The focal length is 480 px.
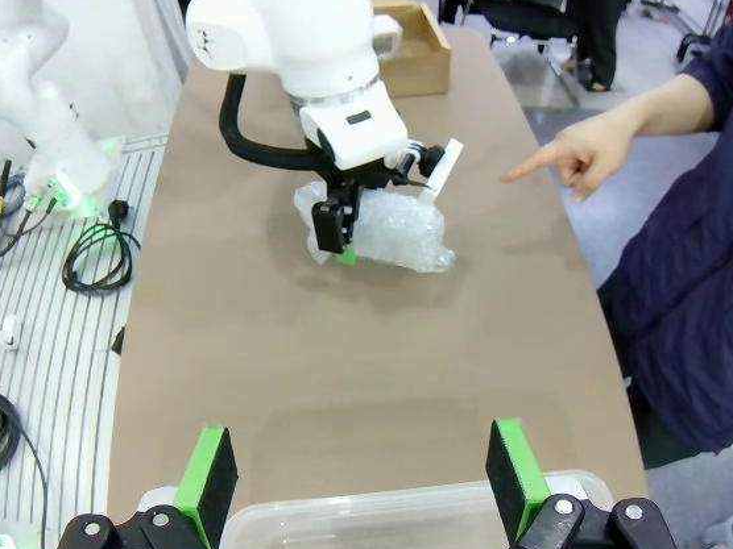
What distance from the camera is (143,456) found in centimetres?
47.0

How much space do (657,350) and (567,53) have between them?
2.46m

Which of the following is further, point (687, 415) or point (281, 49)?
point (687, 415)

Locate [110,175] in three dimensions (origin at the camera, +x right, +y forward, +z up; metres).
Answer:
(-0.534, 0.895, 0.213)

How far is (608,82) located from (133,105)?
234.8cm

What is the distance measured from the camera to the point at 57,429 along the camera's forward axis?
0.62 metres

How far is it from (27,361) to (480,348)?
74.2cm

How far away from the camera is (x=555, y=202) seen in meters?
0.64

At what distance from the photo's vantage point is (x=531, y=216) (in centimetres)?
62.9

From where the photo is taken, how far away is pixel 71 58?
1.59m

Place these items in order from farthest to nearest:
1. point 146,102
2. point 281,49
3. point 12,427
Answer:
point 146,102 > point 12,427 > point 281,49

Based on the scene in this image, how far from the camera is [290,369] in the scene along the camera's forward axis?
1.722 feet

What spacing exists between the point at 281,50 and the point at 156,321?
1.226ft

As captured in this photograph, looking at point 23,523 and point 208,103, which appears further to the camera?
point 208,103

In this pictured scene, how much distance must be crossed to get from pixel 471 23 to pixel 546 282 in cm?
242.4

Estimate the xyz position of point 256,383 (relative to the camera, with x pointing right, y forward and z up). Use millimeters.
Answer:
(-122, 516, -121)

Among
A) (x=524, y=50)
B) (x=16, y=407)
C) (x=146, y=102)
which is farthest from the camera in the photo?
(x=524, y=50)

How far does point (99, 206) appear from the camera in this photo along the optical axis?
2.822ft

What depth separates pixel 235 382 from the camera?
517 mm

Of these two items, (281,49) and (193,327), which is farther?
(193,327)

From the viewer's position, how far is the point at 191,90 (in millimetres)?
835

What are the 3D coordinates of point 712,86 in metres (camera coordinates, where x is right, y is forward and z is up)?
(0.463, 0.490, 0.259)

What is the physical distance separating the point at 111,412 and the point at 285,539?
37.8 centimetres
